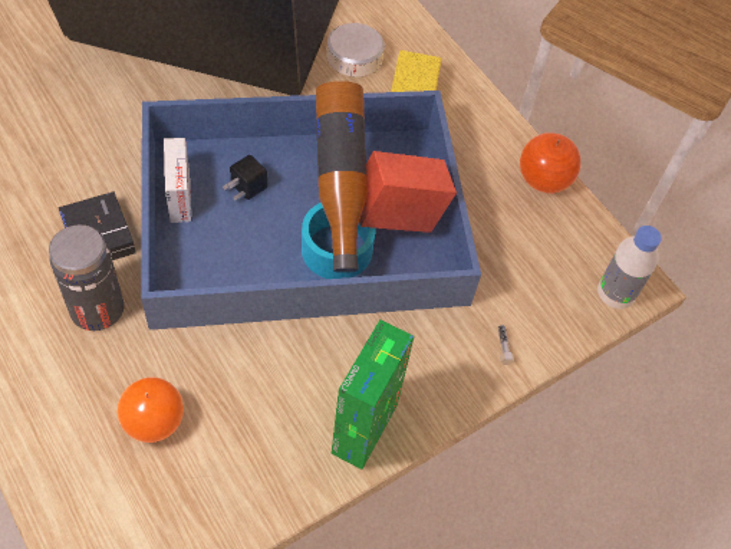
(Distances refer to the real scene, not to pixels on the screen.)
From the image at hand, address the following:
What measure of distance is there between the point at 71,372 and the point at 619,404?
1359 mm

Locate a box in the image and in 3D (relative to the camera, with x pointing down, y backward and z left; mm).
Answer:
(371, 393), at (117, -929, -6)

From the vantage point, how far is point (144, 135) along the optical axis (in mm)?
1205

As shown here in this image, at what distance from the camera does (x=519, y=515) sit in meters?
1.95

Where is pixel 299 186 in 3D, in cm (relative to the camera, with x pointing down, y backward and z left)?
(-12.0, -127.1, 8.9)

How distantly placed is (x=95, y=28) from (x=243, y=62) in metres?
0.22

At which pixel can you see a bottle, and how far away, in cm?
(342,165), 112.9 cm

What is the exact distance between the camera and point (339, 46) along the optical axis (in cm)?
137.1

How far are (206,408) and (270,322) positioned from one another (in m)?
0.13

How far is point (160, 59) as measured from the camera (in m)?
1.36

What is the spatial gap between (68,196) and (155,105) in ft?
0.54

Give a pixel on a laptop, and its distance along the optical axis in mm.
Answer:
[185, 7], 1224 mm

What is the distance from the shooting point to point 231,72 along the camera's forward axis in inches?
52.92

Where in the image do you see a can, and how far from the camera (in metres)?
[355,49], 1.370 metres

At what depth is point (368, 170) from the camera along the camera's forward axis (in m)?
1.16

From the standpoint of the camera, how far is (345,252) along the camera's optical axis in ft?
3.69

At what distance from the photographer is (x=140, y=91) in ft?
4.41

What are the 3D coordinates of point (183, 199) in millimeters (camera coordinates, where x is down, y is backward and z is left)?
(-95, -1184, 229)
